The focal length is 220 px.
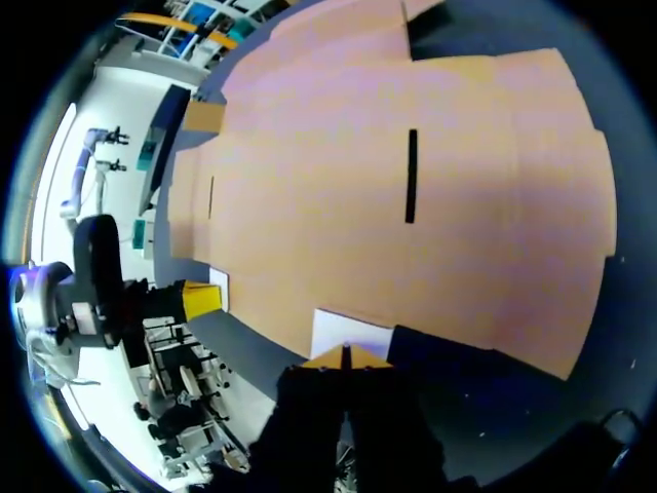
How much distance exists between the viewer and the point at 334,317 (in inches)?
4.29

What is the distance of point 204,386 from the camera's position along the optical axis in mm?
2049

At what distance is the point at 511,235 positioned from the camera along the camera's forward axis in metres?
0.07

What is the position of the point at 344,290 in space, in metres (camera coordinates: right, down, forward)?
(0.000, 0.013, 0.106)

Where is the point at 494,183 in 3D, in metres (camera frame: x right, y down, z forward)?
(0.063, -0.034, 0.069)

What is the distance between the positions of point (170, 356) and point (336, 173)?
2.60 m

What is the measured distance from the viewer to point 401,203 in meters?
0.09

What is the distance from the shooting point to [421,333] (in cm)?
8.6

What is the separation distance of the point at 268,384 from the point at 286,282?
9.1cm

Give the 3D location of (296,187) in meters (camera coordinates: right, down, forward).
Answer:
(-0.030, -0.048, 0.125)

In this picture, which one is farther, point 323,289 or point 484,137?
point 323,289

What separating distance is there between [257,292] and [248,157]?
0.378ft

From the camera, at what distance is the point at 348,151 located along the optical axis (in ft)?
0.35

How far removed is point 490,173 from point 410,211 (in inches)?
1.62

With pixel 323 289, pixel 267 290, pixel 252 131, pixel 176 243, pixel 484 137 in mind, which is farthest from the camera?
pixel 176 243

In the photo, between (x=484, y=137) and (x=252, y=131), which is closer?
(x=484, y=137)

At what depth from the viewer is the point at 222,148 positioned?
0.19 metres

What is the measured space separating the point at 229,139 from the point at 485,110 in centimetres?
23.7

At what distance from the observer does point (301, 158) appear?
0.406 feet

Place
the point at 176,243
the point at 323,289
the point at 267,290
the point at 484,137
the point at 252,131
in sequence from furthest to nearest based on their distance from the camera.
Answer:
the point at 176,243, the point at 252,131, the point at 267,290, the point at 323,289, the point at 484,137

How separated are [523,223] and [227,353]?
24.6 cm

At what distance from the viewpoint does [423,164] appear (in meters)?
0.09

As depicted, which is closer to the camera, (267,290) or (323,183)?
(323,183)
